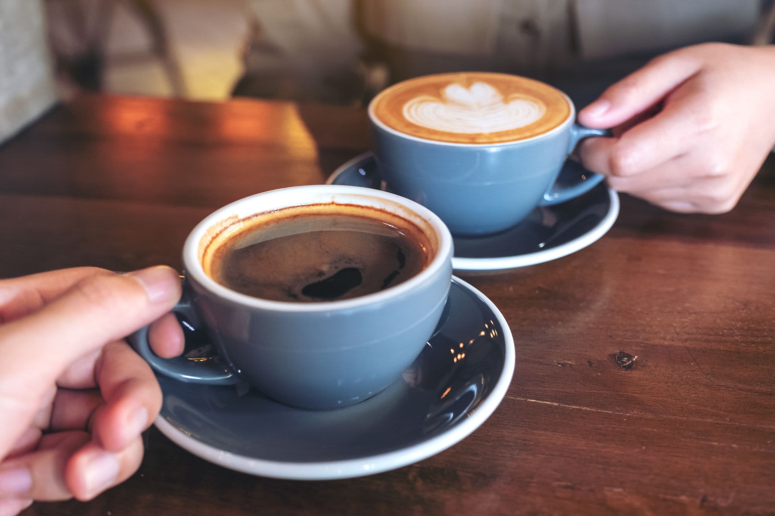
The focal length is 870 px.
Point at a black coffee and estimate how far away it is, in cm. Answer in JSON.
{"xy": [318, 254], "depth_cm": 36.1}
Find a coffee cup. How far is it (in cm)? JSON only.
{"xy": [309, 327], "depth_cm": 30.4}
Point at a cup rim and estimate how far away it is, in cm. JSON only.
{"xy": [315, 305], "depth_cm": 30.3}
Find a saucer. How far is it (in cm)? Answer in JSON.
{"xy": [362, 426], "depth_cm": 33.3}
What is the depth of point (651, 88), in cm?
50.1
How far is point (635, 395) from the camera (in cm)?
35.9
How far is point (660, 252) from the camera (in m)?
0.468
